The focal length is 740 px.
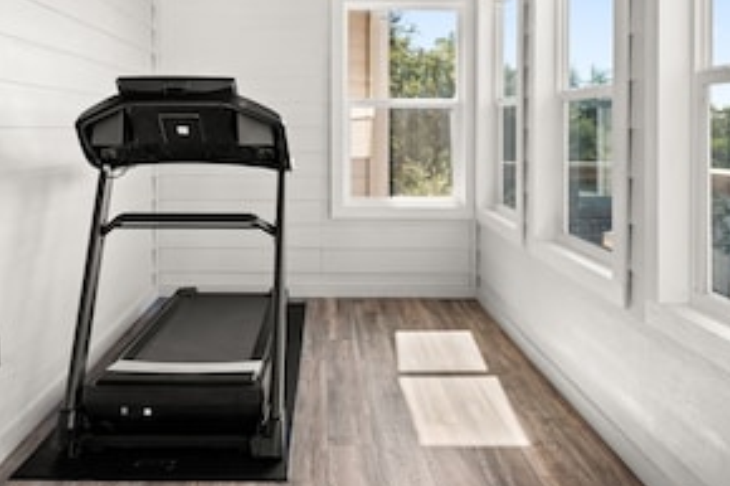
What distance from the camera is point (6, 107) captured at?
2.72 metres

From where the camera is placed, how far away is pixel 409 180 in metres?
5.43

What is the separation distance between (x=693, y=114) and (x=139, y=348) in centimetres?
252

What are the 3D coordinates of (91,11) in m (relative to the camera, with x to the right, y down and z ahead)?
(-1.46, -1.23, 3.70)

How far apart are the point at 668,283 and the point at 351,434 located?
136 centimetres

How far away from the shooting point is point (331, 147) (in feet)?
17.1

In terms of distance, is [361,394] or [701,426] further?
[361,394]

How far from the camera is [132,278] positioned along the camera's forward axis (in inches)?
185

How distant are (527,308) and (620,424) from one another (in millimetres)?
1248

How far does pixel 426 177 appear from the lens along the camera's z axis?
5444 millimetres

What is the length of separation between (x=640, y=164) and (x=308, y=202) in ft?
9.89

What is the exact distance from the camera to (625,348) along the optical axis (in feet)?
9.45

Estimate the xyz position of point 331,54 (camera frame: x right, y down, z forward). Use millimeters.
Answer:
(-248, -1360, 5124)

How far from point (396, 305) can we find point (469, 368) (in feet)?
4.31

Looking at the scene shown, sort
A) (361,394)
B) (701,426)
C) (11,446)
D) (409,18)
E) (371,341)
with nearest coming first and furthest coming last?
(701,426)
(11,446)
(361,394)
(371,341)
(409,18)

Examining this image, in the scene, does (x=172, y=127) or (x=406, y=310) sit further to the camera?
(x=406, y=310)

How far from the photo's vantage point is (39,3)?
2988mm

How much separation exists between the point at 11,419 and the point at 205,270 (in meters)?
2.46

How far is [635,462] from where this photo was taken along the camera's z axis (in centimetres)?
283

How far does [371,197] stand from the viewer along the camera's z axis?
17.8 ft

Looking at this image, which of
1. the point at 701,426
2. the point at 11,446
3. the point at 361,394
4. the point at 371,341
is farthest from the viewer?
the point at 371,341

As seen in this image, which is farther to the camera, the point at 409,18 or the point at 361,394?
the point at 409,18

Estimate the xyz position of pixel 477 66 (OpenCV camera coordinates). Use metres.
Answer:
(0.78, -1.24, 5.08)
